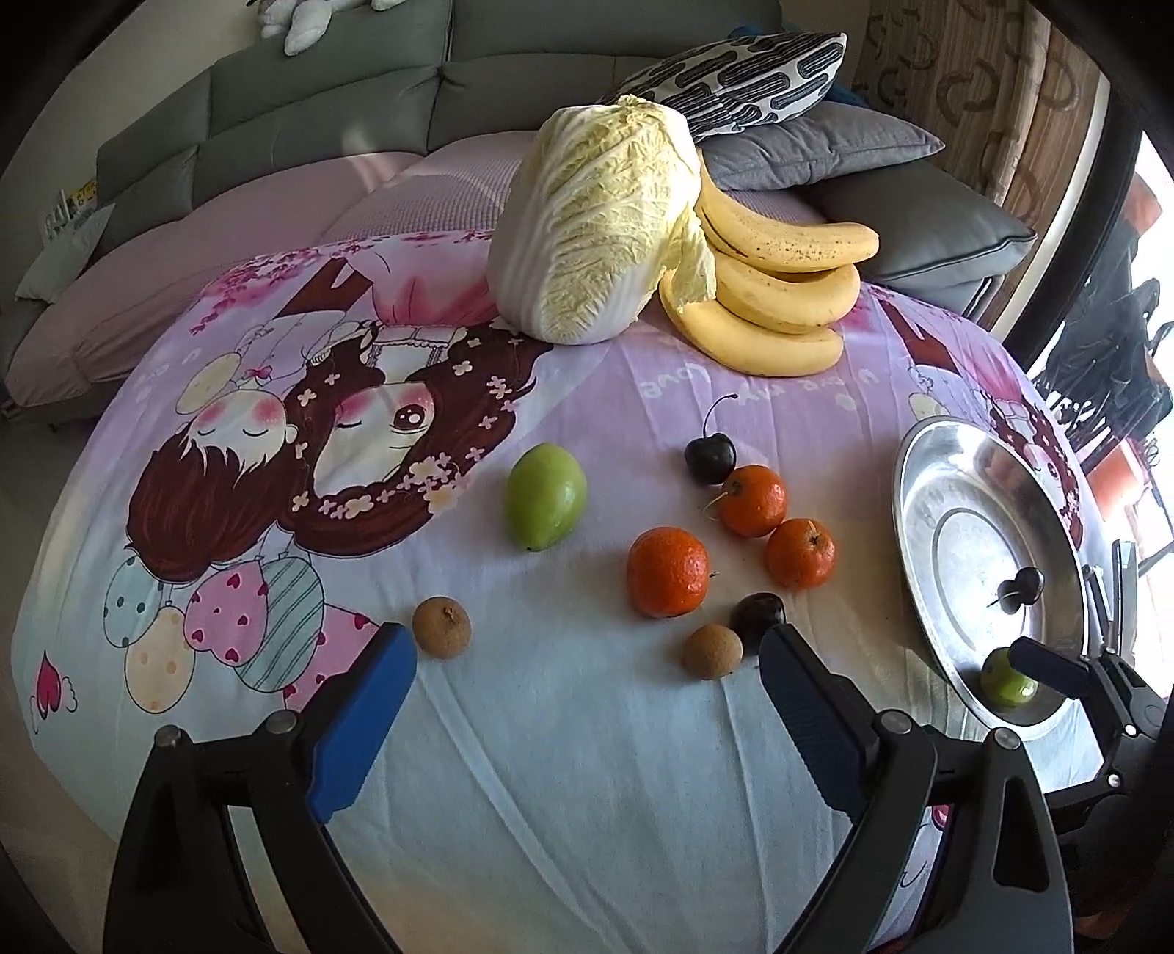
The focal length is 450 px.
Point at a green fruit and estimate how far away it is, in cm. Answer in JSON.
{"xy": [548, 481], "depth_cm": 20.5}
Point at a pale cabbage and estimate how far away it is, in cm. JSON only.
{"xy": [596, 216], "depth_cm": 19.6}
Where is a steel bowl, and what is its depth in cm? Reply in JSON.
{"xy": [960, 525], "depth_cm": 24.0}
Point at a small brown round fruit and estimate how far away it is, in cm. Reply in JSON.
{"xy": [442, 627], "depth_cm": 17.5}
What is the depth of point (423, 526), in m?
0.219
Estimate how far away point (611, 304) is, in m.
0.250
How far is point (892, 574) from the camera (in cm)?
21.7
